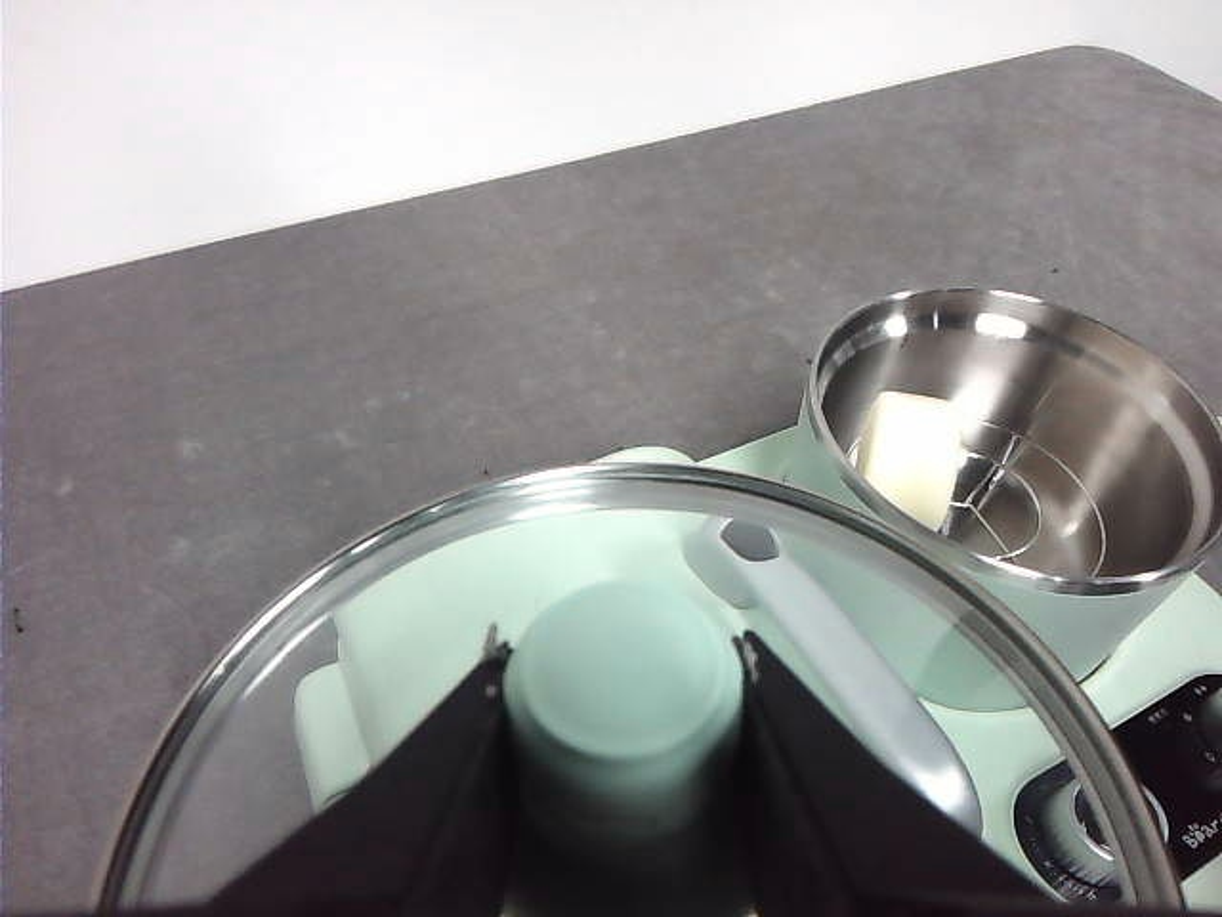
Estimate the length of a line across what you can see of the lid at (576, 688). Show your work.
Real span ≈ 15.4 cm
Edge pixels: (195, 688), (1077, 688)
Span in the image = 1077 - 195 = 882 px
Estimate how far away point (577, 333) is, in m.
0.572
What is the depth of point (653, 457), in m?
0.391
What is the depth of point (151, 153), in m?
0.570
